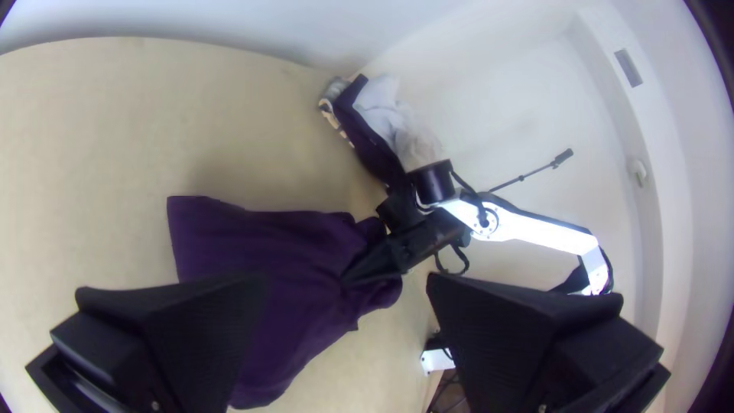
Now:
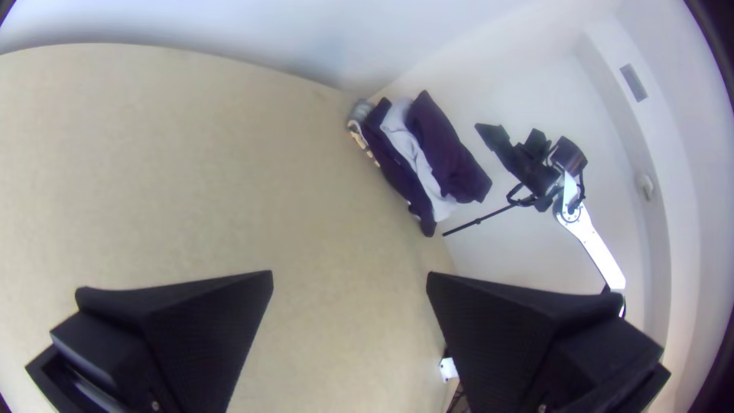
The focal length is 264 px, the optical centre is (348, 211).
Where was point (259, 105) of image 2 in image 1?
[218, 87]
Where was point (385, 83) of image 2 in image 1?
[364, 62]
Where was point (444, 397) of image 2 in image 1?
[426, 392]
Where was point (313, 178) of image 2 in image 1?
[275, 162]
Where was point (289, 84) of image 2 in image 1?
[254, 63]
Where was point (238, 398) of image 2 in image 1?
hidden
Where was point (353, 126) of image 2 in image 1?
[325, 105]
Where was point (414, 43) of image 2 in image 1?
[396, 19]
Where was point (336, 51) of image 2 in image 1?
[312, 29]
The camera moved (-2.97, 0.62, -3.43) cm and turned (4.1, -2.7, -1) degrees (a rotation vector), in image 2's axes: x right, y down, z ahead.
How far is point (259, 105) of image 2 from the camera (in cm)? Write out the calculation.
Same point in image 1: (218, 87)
Lens distortion: too large to triangulate
Depth: about 36.4 cm
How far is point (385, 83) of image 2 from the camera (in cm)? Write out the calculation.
Same point in image 1: (364, 62)
Lens distortion: too large to triangulate
Depth: about 101.1 cm
